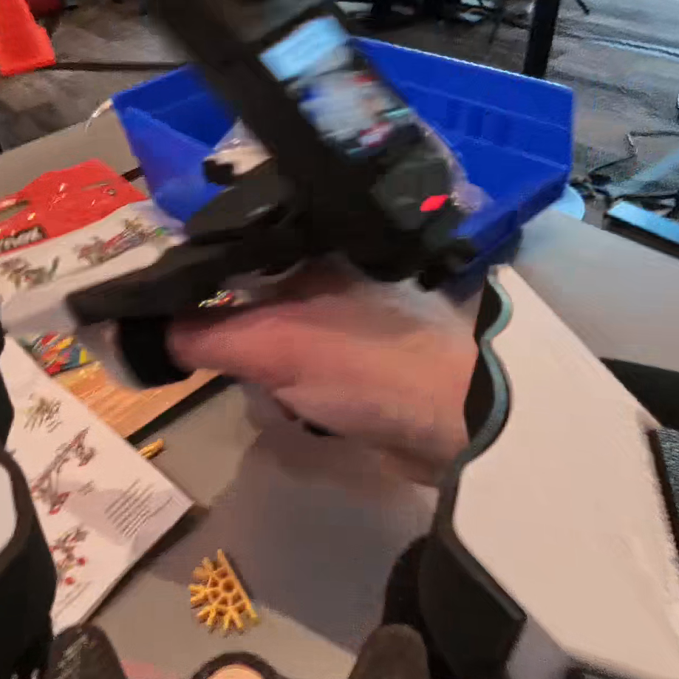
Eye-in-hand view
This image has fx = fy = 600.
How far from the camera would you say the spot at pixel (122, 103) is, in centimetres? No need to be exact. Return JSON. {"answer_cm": 46}
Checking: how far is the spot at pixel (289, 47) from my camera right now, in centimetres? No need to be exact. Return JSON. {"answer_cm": 16}
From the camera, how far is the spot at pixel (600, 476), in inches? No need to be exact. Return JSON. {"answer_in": 3}
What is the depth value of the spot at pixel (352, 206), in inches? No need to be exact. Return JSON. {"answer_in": 7}
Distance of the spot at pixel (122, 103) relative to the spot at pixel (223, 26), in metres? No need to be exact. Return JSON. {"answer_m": 0.36}
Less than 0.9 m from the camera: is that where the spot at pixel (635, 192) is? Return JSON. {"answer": false}
